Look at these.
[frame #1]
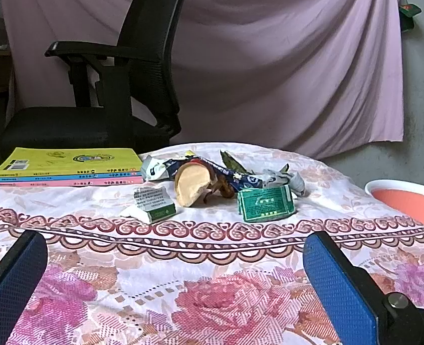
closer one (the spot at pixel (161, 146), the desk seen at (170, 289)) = desk seen at (170, 289)
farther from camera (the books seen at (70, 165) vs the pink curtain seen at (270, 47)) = pink curtain
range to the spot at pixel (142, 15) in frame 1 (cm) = 84
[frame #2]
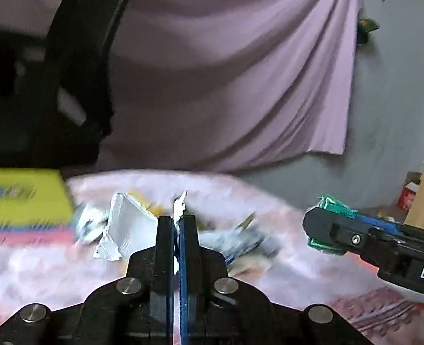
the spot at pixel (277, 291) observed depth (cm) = 26
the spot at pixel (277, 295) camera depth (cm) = 26
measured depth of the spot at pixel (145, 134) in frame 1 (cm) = 72
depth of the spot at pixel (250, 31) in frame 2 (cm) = 115
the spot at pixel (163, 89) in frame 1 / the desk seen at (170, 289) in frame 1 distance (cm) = 63
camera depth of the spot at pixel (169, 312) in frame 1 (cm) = 18
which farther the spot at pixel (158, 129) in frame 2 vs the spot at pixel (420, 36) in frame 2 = spot at pixel (420, 36) in frame 2
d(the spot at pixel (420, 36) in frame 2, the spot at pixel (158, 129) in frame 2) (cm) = 207
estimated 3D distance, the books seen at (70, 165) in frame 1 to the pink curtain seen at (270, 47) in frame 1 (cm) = 105
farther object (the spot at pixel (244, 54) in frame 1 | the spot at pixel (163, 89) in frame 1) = spot at pixel (244, 54) in frame 1
